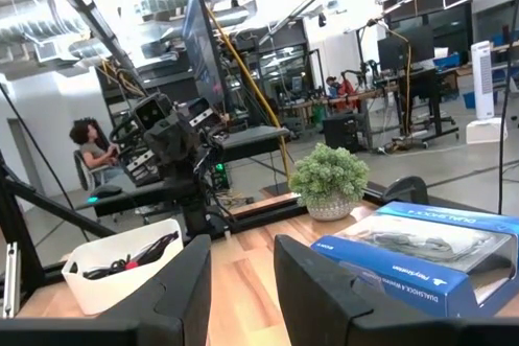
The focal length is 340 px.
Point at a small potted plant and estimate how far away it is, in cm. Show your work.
Position in the image: (329, 178)
Edges: (305, 205), (355, 155)
Size in the image = √((355 - 305)² + (205 - 155)²) = 71 px
Physical size ≈ 13.1 cm
Depth = focal length × physical size / size in the image = 340 × 13.1 / 71 = 62.7 cm
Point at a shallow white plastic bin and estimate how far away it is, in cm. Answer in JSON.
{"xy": [99, 293], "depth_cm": 51.8}
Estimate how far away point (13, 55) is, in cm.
400.4
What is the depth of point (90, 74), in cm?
497.2
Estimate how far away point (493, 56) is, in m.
4.45
